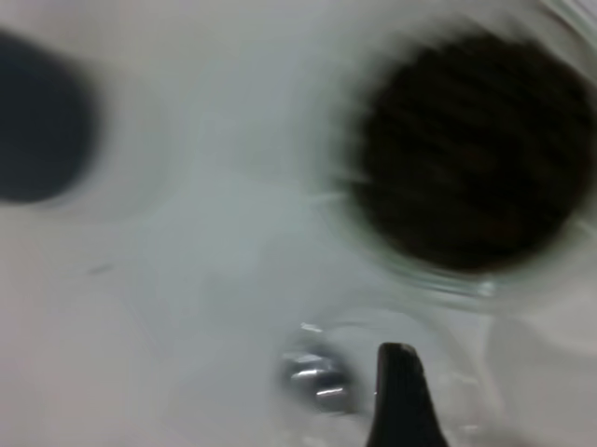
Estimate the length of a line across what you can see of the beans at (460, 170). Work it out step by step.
True size ≈ 9.6 cm
Endpoints: (400, 251), (548, 53)
Apparent size = √((548 - 400)² + (251 - 53)²) = 247 px
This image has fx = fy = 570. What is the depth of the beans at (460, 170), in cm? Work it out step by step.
Distance = focal length · true size / apparent size = 570 · 9.6 / 247 = 22.2 cm
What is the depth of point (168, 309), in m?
0.291
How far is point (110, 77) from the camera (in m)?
0.318
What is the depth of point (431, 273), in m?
0.235
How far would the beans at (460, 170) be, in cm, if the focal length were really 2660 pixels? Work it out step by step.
Distance = focal length · true size / apparent size = 2660 · 9.6 / 247 = 103.4 cm
